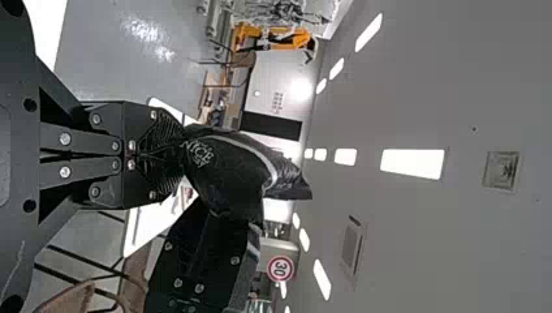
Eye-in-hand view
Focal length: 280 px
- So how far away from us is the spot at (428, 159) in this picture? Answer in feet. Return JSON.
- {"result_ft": 8.8}
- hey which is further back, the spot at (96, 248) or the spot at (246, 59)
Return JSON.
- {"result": "spot at (246, 59)"}
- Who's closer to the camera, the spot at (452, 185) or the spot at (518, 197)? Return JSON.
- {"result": "spot at (518, 197)"}
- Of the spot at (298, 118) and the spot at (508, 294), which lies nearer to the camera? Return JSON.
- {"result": "spot at (508, 294)"}
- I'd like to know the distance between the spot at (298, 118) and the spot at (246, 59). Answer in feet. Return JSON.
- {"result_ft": 15.5}
